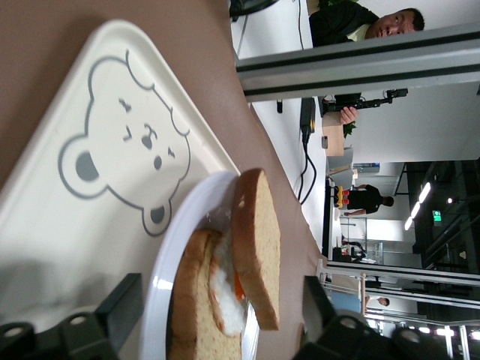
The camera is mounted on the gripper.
Measured sideways from the fingers, the position of the plate at pixel (205, 208) is two centimetres left.
The alignment correction needed for the slice at pixel (256, 230) in the gripper's own frame is two centimetres right and two centimetres up.
The forward distance from the fingertips along the gripper's pointing direction to the slice at pixel (256, 230) is six centimetres.
The axial distance from the jaws to the plate at pixel (205, 208) is six centimetres.
